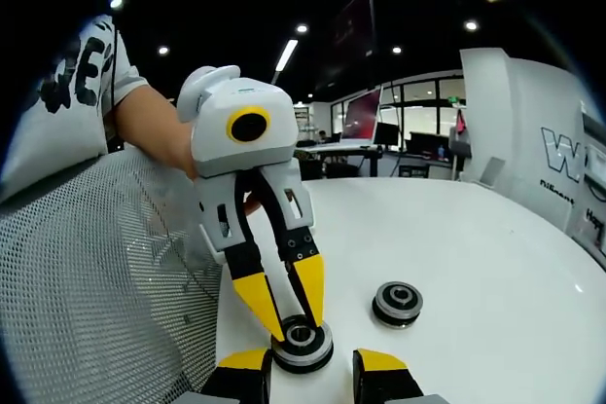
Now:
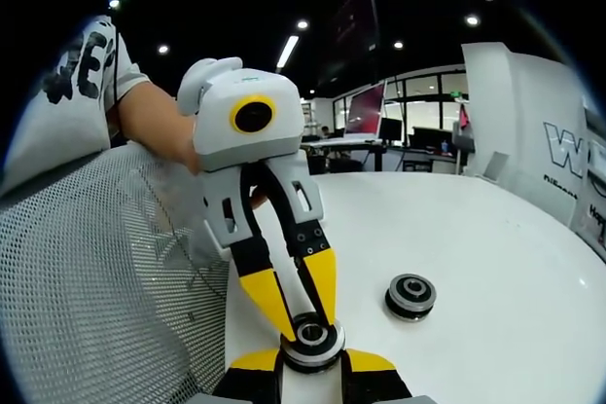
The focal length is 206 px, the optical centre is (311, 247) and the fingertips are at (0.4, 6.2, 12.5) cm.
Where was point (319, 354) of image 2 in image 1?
[307, 355]
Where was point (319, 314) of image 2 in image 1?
[308, 317]
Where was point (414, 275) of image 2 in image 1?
[401, 283]
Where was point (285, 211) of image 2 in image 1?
[277, 217]
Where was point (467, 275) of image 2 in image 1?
[456, 282]
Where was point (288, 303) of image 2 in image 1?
[278, 305]
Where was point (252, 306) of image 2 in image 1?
[244, 308]
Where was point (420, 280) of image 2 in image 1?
[407, 288]
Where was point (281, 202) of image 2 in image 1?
[274, 208]
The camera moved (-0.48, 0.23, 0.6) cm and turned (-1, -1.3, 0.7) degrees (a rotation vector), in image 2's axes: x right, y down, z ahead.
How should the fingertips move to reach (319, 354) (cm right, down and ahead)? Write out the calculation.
In image 1: (307, 355)
Lens distortion: small
With the camera's turn undone = (307, 355) rotated by (1, 1.3, -0.7) degrees = (313, 350)
Parallax in x = 313 - 319 = -6 px, too small to triangulate
Depth: about 11.3 cm
Right of the camera: about 0.5 cm
Down from the camera: about 6.5 cm
Offset = (right, down, depth) - fingertips = (0.5, 6.5, 11.3) - (0.4, 6.2, 12.5) = (0.1, 0.3, -1.2) cm
Would the fingertips close on that exact spot? yes
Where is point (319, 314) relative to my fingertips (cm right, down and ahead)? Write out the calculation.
In image 1: (308, 317)
Lens distortion: small
With the camera's turn undone = (308, 317) rotated by (1, 1.3, -0.7) degrees = (314, 313)
Parallax in x = 314 - 319 = -5 px, too small to triangulate
Depth: about 13.3 cm
Right of the camera: about 0.5 cm
Down from the camera: about 4.5 cm
Offset = (right, down, depth) - fingertips = (0.5, 4.5, 13.3) - (0.4, 6.2, 12.5) = (0.1, -1.7, 0.8) cm
Would the fingertips close on that exact spot? maybe
